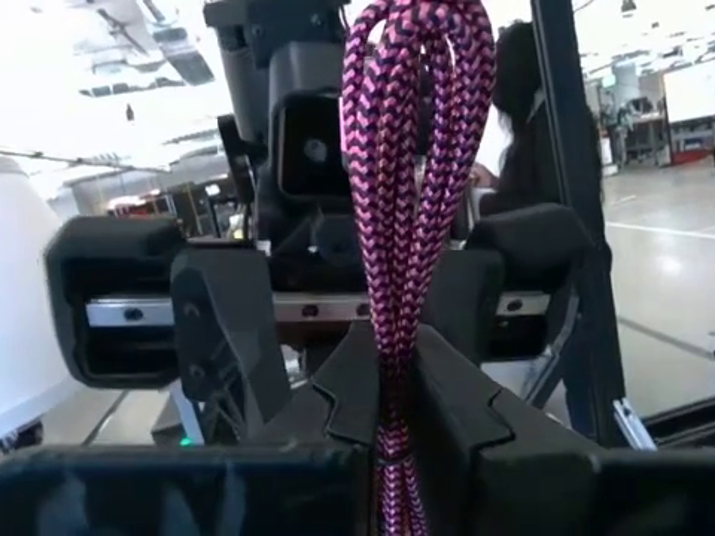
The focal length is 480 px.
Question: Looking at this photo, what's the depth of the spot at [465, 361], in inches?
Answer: About 3.4 in

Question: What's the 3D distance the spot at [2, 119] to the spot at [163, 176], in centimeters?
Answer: About 144.9 cm

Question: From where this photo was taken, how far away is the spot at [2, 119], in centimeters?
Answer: About 434.7 cm

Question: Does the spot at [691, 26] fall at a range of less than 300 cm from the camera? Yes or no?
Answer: No

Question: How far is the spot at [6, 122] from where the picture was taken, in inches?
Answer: About 171.9 in

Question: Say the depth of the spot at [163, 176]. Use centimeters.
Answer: About 486.6 cm

